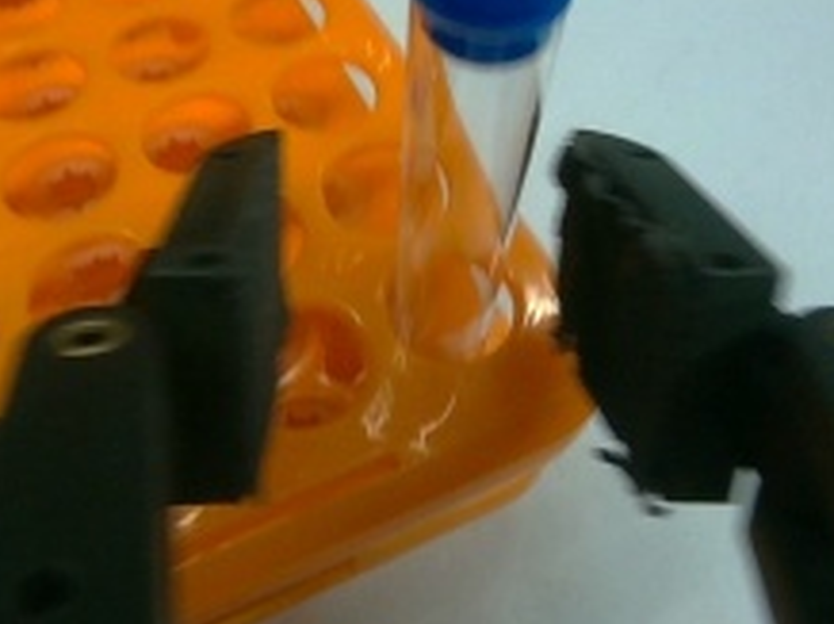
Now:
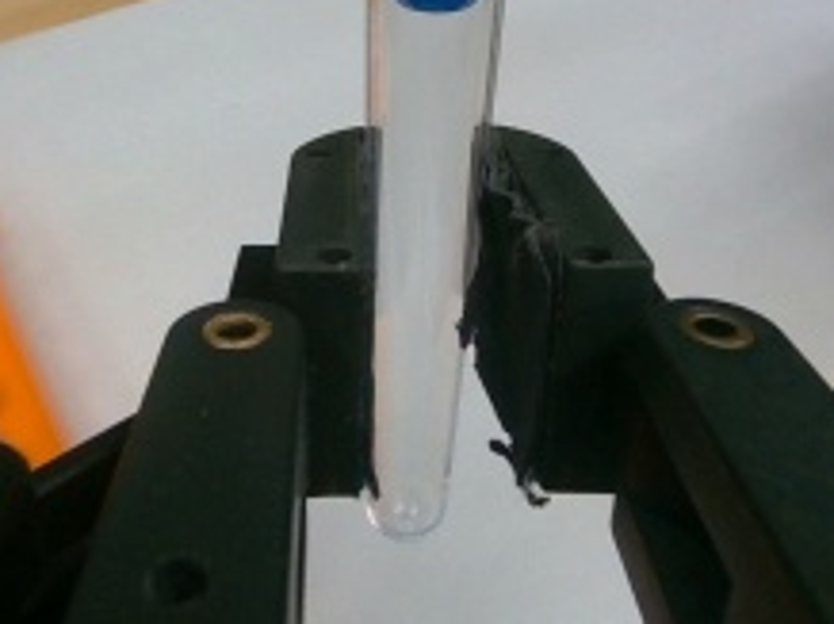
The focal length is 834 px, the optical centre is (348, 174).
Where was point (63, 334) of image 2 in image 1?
hidden
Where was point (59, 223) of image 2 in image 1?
out of view
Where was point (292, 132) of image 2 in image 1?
out of view
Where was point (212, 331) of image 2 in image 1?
on the gripper
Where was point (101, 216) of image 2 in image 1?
out of view
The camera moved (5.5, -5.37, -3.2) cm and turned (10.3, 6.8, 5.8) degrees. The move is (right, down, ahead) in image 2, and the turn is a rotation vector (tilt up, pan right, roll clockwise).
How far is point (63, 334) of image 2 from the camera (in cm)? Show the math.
In image 1: hidden, so can't triangulate
Estimated depth: about 26.7 cm
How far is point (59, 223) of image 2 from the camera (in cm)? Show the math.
In image 1: out of view, so can't triangulate
Estimated depth: about 30.6 cm
